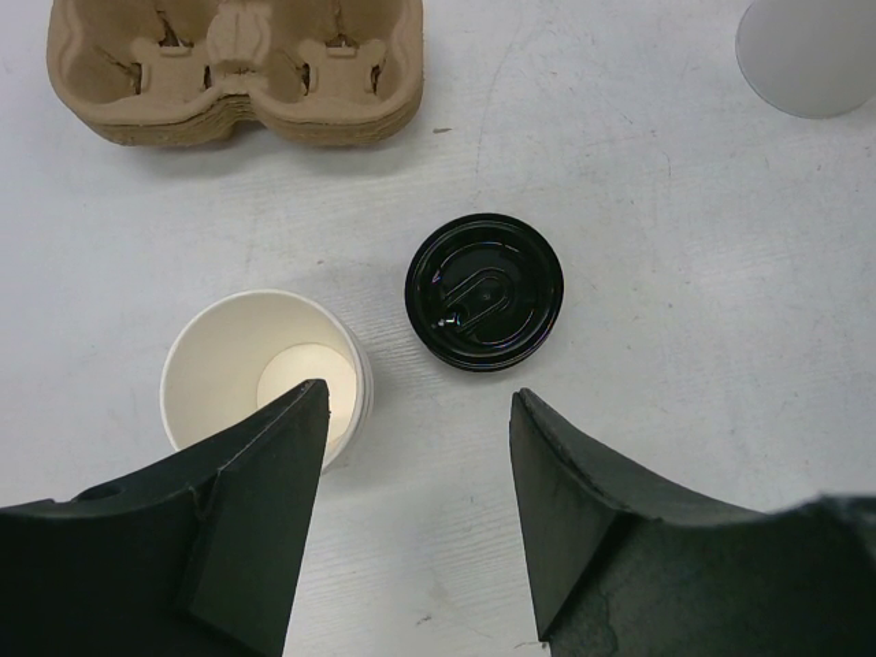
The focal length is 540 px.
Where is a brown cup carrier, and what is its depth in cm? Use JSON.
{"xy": [153, 71], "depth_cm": 34.4}
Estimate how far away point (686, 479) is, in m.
0.335
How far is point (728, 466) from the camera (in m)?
0.336
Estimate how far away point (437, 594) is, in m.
0.326
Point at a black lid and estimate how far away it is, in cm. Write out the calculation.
Pixel: (485, 279)
Edges: (428, 348), (541, 235)
Span in pixels = sqrt((541 - 428)^2 + (348 - 235)^2) = 160 px
Actual span: about 8.9 cm
Depth = focal length * actual span / span in pixels = 540 * 8.9 / 160 = 30.0 cm
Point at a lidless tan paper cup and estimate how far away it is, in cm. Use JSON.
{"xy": [263, 341], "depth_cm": 28.6}
